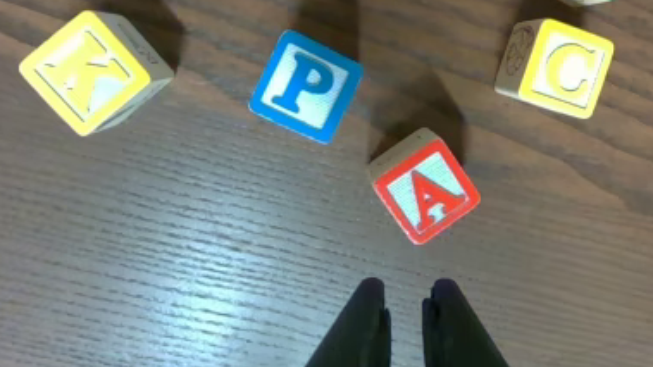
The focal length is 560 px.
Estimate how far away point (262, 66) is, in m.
0.216
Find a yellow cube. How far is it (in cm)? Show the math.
Pixel: (557, 61)
Opposite edges: (542, 105), (568, 26)
Span in the image = √((568 − 542)² + (105 − 26)²) = 83 px
Real span ≈ 3.0 cm
Depth = focal length × real span ÷ span in the image = 560 × 3.0 ÷ 83 = 20.2 cm
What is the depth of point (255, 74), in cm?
21.6
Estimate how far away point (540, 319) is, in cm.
24.3
